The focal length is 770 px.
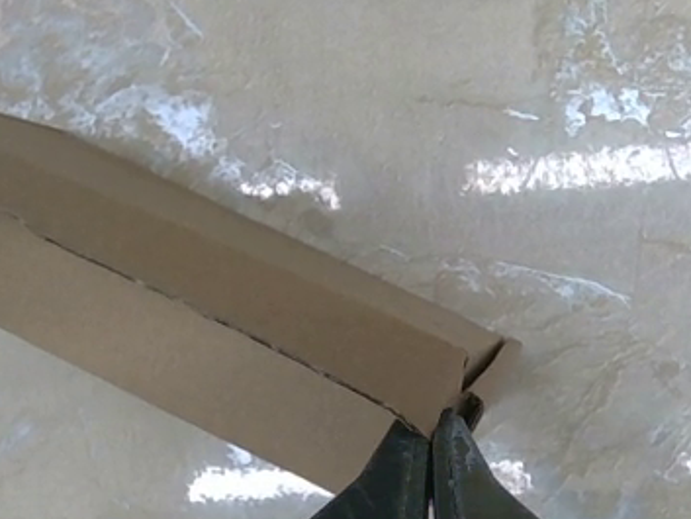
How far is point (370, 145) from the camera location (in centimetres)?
29.4

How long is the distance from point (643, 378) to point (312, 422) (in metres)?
0.16

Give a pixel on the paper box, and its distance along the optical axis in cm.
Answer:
[128, 281], 16.7 cm

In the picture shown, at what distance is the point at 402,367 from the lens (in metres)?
0.15

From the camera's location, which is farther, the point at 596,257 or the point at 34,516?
the point at 34,516

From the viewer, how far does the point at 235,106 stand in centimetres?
30.9

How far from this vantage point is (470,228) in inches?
11.11

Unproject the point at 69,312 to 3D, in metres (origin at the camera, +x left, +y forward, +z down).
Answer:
(0.060, 0.177, 0.012)

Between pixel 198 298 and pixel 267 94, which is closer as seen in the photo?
pixel 198 298

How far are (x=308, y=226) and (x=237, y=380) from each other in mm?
144

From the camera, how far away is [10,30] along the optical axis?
33.6cm

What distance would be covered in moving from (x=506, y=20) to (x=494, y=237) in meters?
0.08

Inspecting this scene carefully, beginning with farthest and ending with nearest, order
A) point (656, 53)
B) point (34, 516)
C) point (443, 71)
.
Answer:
point (34, 516) → point (443, 71) → point (656, 53)

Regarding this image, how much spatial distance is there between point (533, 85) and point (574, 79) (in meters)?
0.01

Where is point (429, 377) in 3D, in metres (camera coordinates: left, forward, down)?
(-0.016, 0.144, 0.022)

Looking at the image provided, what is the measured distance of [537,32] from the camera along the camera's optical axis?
278 millimetres

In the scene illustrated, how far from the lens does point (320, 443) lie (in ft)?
0.51

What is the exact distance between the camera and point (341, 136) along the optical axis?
0.30 meters
